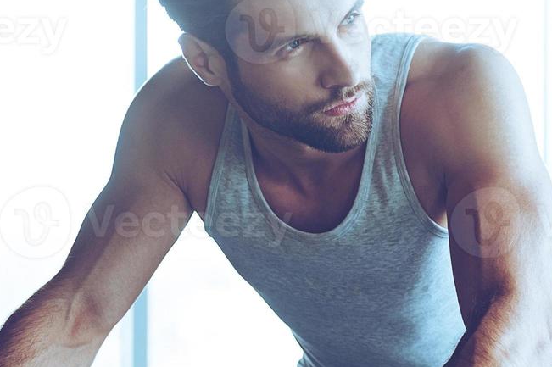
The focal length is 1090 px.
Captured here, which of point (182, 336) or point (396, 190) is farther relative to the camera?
point (182, 336)

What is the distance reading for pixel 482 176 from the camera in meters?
1.32

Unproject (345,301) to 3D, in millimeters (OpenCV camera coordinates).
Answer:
(97, 165, 1520)

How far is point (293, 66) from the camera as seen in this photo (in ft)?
4.67

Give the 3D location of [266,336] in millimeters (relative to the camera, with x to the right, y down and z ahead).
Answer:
(-23, 372, 2644)

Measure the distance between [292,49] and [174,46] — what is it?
1.31 m

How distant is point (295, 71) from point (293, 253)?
25 cm

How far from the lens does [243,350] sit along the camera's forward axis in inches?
103

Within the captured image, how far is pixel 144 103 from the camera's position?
1.69 meters

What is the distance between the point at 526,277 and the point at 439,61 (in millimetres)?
420

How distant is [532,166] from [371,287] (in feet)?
0.96

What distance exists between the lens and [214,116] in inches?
64.9

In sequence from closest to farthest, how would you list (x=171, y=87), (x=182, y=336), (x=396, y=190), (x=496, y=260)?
(x=496, y=260), (x=396, y=190), (x=171, y=87), (x=182, y=336)

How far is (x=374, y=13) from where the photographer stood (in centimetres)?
271

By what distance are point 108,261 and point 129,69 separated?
1200mm

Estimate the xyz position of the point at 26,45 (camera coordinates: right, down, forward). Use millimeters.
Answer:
(-590, -326, 2640)

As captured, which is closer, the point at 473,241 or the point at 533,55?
the point at 473,241

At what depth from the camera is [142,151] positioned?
1628mm

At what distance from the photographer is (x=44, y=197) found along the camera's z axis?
8.55 ft

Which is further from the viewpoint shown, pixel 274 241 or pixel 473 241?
pixel 274 241

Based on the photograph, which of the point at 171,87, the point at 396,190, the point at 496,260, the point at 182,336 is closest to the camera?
the point at 496,260

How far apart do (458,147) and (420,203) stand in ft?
0.36

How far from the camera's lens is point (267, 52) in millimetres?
1427
